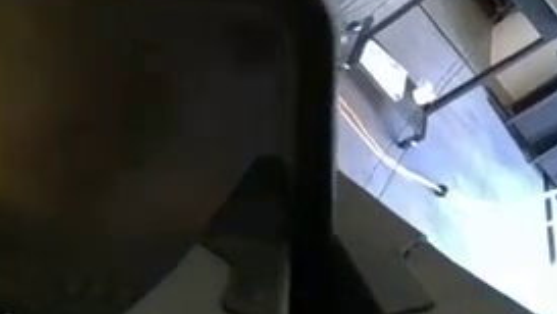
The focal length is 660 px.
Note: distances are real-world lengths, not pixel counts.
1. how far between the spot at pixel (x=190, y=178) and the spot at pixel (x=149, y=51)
About 0.1 ft.
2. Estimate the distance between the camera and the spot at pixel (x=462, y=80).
13.1 ft from the camera.
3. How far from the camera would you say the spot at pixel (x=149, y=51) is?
About 0.5 ft.
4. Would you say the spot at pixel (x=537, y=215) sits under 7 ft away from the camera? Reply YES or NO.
NO
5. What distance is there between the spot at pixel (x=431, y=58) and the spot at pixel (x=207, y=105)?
Estimated: 12.4 ft.
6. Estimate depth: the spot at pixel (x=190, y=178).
That's 0.5 ft.
